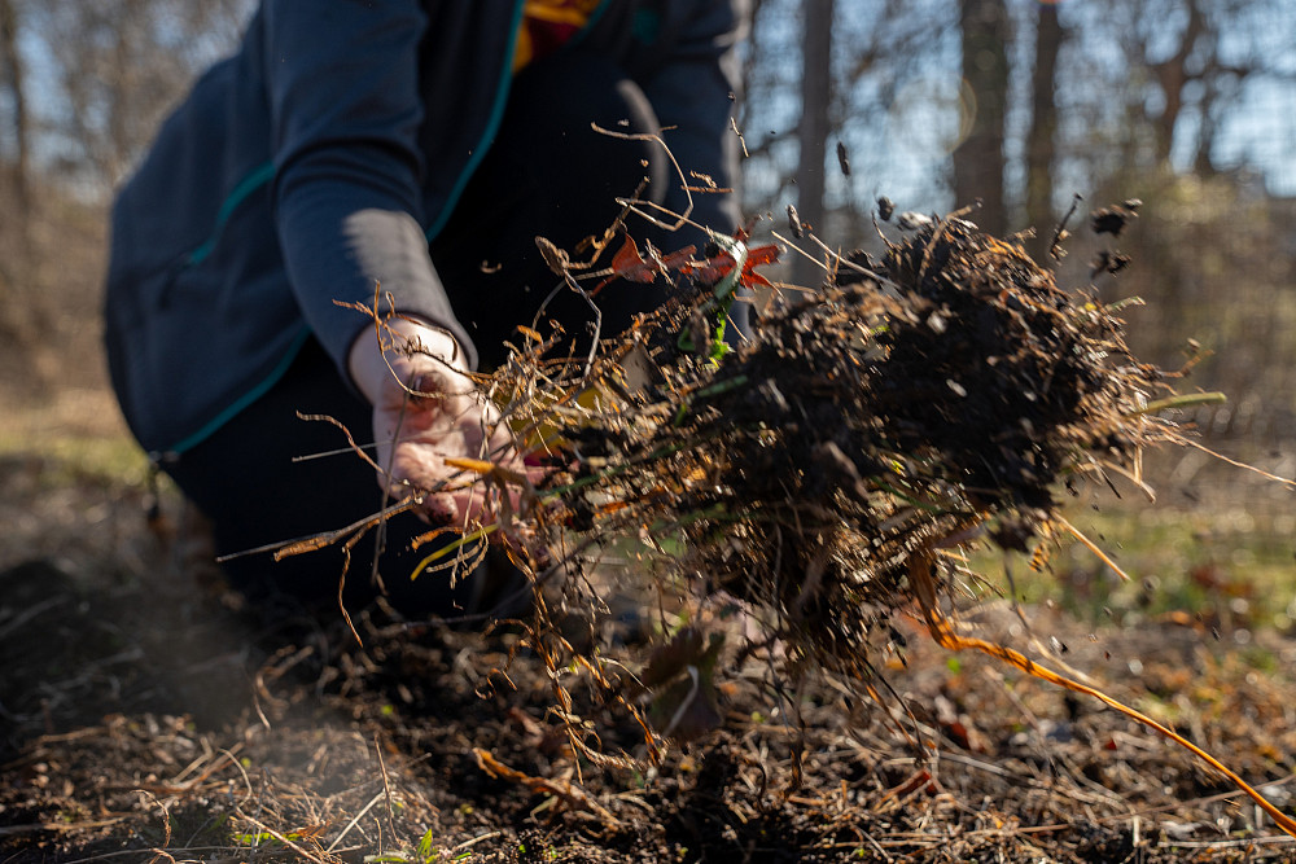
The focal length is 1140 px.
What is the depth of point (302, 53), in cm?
82.6
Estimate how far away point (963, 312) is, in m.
0.61
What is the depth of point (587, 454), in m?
0.62
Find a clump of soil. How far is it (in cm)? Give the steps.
Pixel: (841, 447)
Edges: (551, 566), (1121, 338)
Apparent size = √((1121 − 551)² + (566 − 338)²) = 614 px
Actual size ≈ 33.0 cm
Distance from the camera = focal length × actual size / apparent size = 1140 × 33.0 / 614 = 61.3 cm
